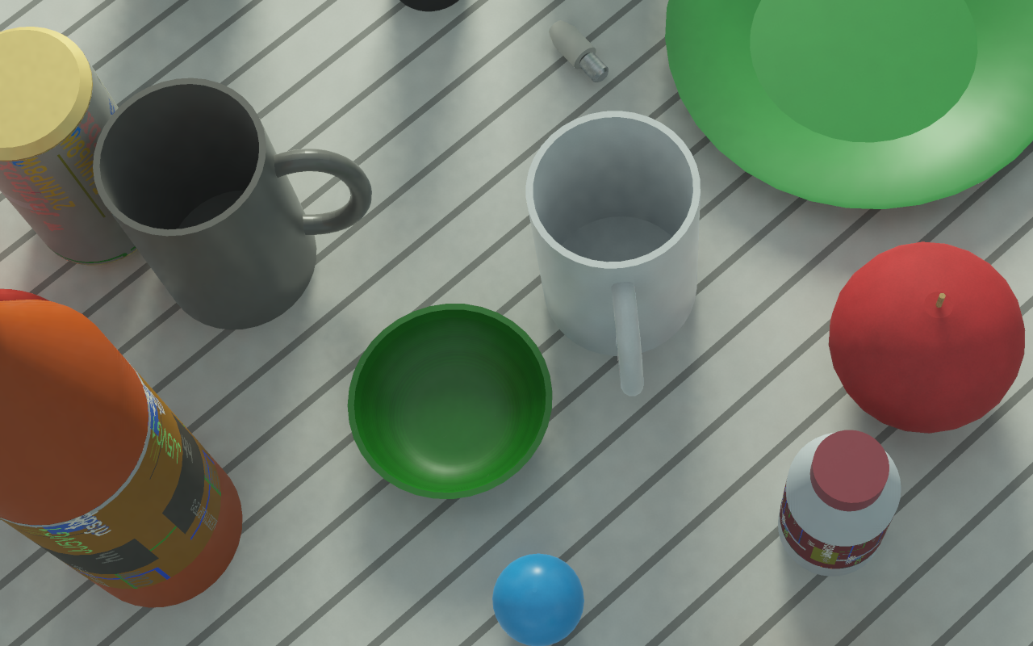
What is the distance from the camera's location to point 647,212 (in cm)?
79.8

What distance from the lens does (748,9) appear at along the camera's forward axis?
843mm

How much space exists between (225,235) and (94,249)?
0.386 ft

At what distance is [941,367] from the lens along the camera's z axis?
2.292ft

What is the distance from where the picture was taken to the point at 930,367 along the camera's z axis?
699 millimetres

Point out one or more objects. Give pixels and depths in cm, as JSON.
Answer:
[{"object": "mug", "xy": [198, 175], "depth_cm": 80.9}]

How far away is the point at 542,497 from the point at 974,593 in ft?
0.640

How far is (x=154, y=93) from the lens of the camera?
0.735 m

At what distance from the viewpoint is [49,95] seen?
2.374 feet

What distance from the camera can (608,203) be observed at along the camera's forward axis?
79.5 cm

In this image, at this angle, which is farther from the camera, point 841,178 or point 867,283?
point 841,178

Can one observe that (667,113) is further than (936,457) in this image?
Yes

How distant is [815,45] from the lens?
83.4 centimetres

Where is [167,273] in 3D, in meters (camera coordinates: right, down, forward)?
(-0.157, -0.022, 0.754)

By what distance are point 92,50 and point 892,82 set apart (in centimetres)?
40.9

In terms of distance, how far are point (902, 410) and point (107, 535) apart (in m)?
0.332

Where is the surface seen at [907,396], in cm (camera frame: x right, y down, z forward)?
(16.5, 3.1, 70.8)
